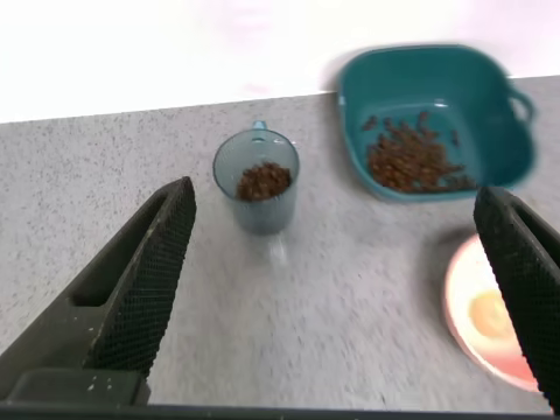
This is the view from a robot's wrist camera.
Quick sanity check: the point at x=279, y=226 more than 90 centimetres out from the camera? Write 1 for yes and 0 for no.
0
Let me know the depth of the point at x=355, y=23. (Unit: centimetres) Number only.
45
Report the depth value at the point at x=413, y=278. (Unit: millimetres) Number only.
422
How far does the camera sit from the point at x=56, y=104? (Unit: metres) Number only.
0.53
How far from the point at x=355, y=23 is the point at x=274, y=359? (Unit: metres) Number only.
0.40
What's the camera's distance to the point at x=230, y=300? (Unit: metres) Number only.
0.42
